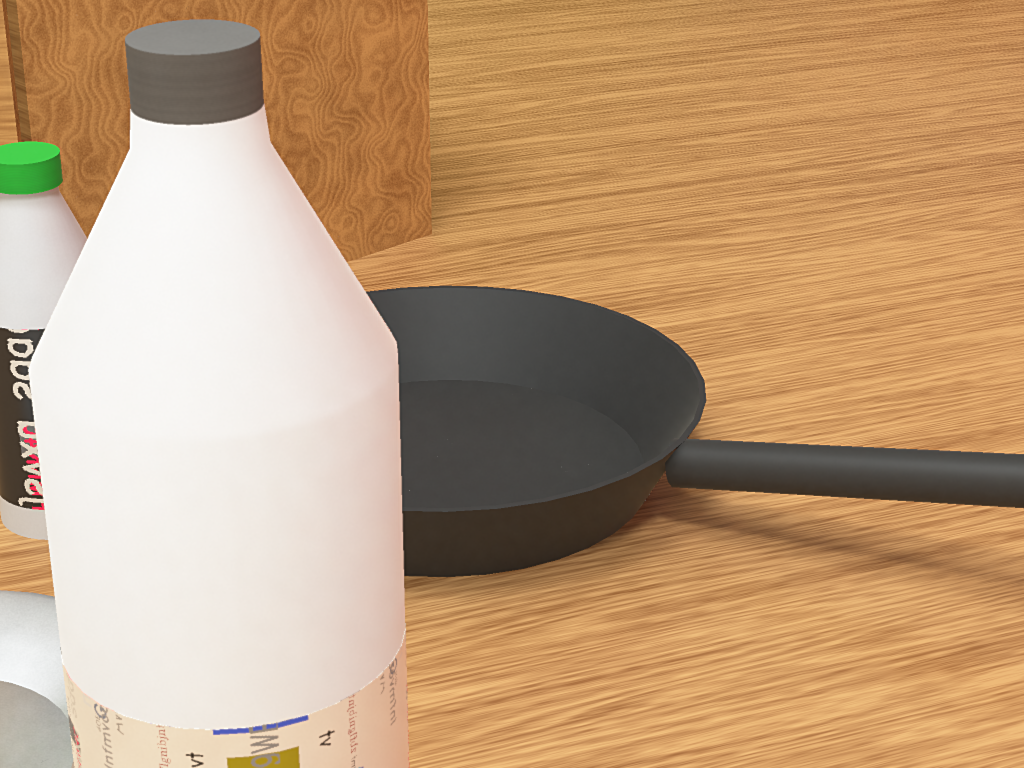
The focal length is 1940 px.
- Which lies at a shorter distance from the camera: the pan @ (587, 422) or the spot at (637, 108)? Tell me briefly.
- Closer: the pan @ (587, 422)
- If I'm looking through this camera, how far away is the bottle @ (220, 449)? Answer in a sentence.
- The depth is 43.1 centimeters.
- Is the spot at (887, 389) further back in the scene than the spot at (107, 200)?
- Yep
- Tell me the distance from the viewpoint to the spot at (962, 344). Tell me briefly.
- Estimated at 104.5 centimeters.
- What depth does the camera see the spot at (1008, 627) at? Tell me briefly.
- 79.0 centimeters from the camera.
